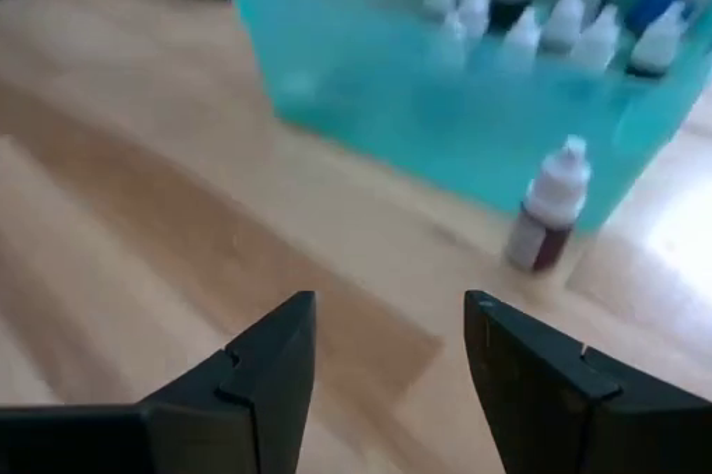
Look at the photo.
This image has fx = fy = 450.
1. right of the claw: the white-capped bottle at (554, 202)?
yes
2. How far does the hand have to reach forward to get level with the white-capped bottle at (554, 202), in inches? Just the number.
1.6
